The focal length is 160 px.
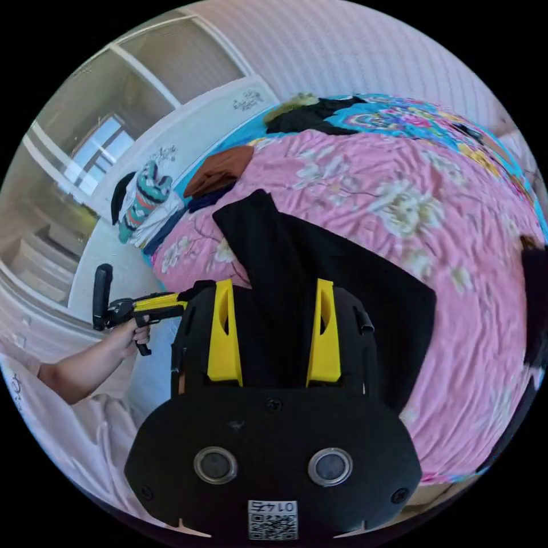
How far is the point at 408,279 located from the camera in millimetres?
181

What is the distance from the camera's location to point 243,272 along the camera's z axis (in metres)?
0.316

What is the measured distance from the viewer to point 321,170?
0.351 meters

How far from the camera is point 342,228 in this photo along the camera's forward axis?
0.870ft

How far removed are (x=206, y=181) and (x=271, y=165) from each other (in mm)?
245

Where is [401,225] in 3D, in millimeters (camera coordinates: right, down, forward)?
(220, -96, 220)

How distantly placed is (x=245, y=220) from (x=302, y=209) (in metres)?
0.129

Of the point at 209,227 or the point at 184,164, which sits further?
the point at 184,164

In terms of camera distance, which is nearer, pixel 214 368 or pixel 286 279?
pixel 214 368

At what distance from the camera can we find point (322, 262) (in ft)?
0.781

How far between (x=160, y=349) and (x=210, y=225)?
1.295 ft

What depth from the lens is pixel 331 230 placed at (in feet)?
0.897

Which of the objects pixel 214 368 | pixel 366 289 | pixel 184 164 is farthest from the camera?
pixel 184 164

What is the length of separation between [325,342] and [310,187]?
1.231 ft

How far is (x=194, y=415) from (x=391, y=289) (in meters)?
0.243

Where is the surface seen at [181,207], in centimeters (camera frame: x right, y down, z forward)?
(-40.8, -31.9, 59.2)

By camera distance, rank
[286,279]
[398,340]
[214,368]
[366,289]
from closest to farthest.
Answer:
[214,368]
[398,340]
[366,289]
[286,279]

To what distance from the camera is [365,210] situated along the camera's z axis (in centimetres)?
26.3

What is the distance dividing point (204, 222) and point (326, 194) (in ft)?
1.216

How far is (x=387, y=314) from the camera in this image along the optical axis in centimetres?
18.1

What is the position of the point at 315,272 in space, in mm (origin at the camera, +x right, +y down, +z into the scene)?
(61, -13, 238)

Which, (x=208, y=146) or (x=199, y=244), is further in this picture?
(x=208, y=146)

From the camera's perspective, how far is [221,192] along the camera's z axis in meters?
0.499
